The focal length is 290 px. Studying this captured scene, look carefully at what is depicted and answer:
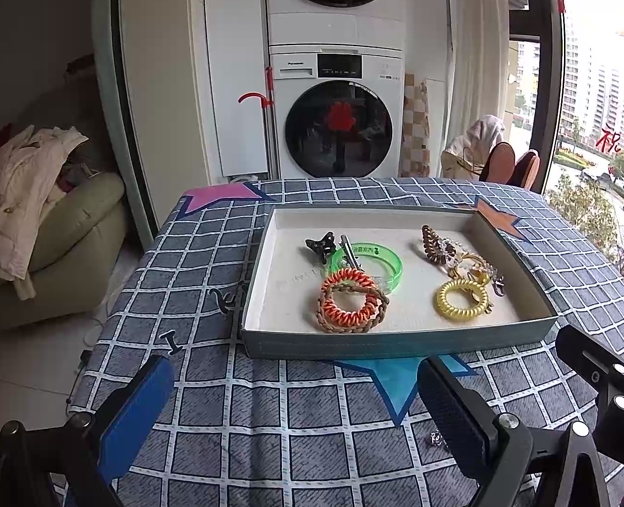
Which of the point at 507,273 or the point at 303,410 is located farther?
the point at 507,273

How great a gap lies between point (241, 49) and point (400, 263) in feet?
3.929

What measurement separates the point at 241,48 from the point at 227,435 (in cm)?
133.2

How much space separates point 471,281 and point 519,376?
11.2cm

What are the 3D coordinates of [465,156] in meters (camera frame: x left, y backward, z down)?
(-0.593, -0.980, -0.378)

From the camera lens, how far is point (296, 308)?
268 mm

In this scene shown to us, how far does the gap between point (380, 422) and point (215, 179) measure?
1.163 meters

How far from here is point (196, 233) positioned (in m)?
0.398

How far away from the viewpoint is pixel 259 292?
0.271 m

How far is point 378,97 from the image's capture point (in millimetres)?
1175

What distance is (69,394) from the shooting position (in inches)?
25.48

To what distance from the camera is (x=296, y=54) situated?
1033 millimetres

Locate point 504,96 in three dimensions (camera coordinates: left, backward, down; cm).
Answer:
(-82.8, -92.6, -68.4)

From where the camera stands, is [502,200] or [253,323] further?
[502,200]

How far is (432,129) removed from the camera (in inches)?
54.43

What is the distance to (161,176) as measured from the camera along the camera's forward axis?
3.235 ft

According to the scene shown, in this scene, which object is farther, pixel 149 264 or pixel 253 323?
pixel 149 264

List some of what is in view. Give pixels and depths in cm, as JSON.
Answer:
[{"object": "checked cloth", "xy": [273, 462], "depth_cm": 15.2}, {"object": "tray", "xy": [387, 345], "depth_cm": 20.8}]
